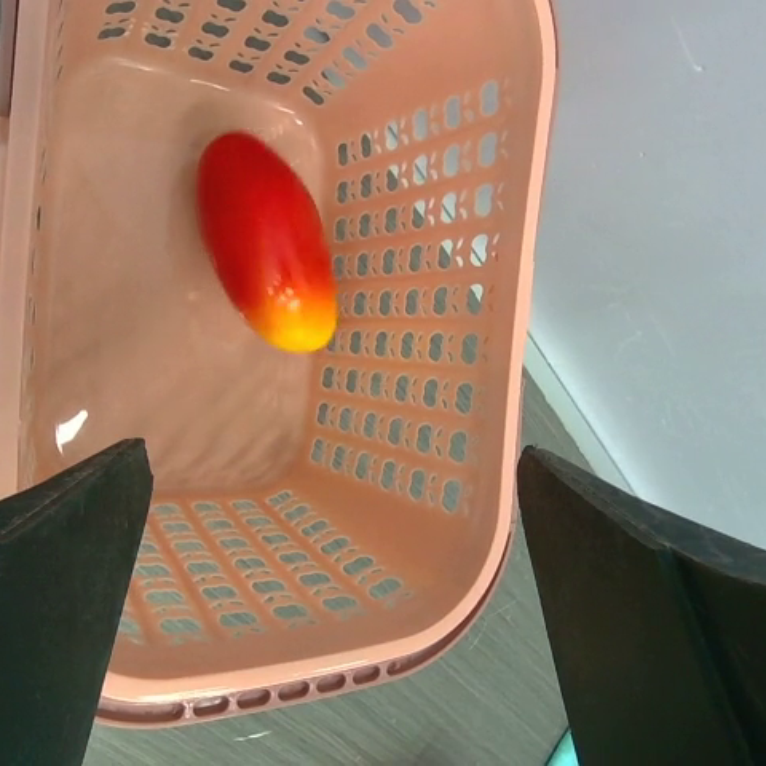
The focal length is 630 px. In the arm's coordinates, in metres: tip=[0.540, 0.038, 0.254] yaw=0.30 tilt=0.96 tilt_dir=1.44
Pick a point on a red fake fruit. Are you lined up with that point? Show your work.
Red fake fruit: at (262, 227)
Spot straight below the gripper: (122, 400)
Error right in the picture ≈ 0.055 m
Error up in the picture ≈ 0.090 m
Picture right, in the arm's axes = (cos(yaw), sin(yaw)) = (cos(0.30), sin(0.30)) = (0.955, 0.296)
Picture up, in the arm's axes = (-sin(yaw), cos(yaw)) = (-0.296, 0.955)
Move = error right × picture right + error up × picture up = 0.055 × (0.955, 0.296) + 0.090 × (-0.296, 0.955) = (0.026, 0.102) m
Target = tip + move = (0.540, 0.038) + (0.026, 0.102) = (0.566, 0.140) m
Distance to move = √(0.026² + 0.102²) = 0.105 m
Lined up (within 0.02 m)? 0.105 ≥ 0.02, so no
